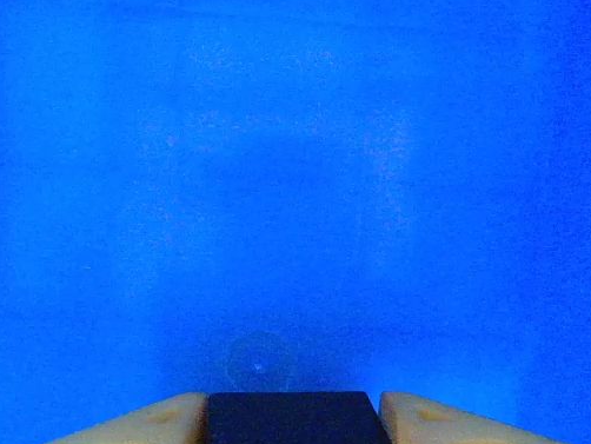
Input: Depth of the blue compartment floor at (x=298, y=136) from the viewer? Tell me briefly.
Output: Estimated at 4.0 inches.
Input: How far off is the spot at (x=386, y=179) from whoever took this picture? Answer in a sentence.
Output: It's 4.1 inches away.
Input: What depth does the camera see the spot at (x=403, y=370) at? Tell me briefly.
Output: Depth: 4.2 inches.
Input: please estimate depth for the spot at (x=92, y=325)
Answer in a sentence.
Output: It's about 4.1 inches away.
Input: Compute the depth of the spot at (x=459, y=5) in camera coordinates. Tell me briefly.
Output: Approximately 4.0 inches.
